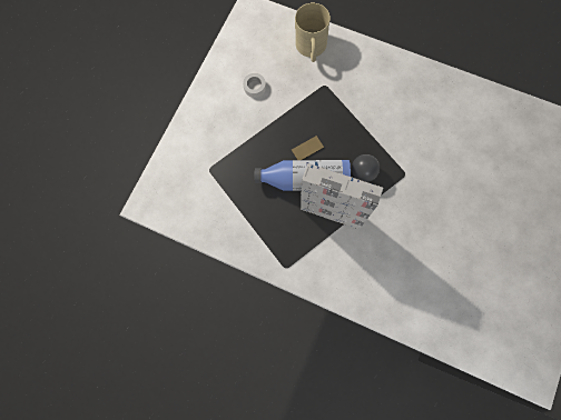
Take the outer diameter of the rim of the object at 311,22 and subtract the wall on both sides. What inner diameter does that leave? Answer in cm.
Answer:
7 centimetres
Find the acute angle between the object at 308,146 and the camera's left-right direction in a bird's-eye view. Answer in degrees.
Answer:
30°
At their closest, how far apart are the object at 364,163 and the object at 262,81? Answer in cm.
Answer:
26 centimetres
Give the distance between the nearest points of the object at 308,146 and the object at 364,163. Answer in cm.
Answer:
7 centimetres
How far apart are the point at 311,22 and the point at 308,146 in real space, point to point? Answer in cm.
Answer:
29 centimetres
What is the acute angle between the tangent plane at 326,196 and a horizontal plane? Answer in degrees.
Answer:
90°
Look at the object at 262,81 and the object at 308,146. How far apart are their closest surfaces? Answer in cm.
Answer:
15 centimetres
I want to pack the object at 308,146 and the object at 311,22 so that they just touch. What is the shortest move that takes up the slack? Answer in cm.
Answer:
16 centimetres
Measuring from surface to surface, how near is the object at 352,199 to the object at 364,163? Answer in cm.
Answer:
6 centimetres
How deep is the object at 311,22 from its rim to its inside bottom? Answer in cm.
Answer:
8 centimetres
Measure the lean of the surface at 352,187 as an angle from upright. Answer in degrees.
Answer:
90°
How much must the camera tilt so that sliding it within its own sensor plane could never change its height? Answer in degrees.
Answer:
14°
